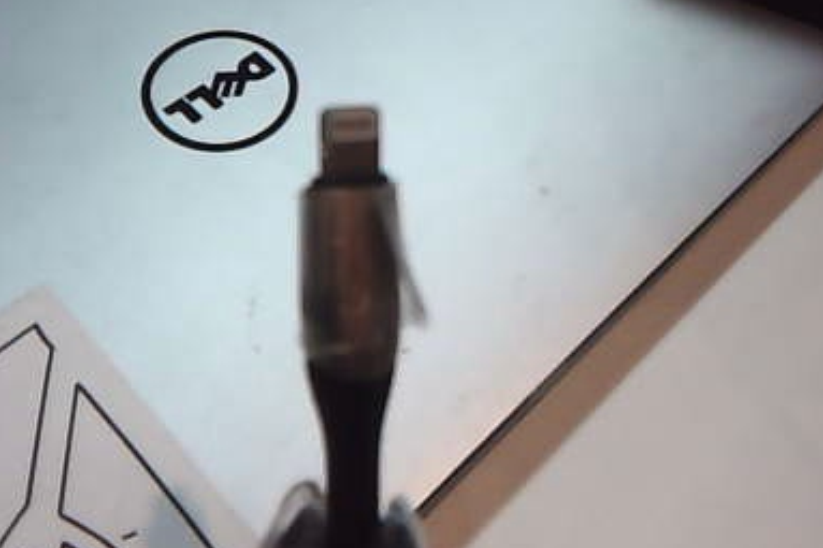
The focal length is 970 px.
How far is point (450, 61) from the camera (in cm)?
27.0
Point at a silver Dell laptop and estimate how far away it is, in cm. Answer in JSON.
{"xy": [52, 74], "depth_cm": 25.5}
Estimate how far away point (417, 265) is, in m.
0.234
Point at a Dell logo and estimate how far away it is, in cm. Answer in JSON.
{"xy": [220, 89], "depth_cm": 25.7}
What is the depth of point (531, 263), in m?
0.237
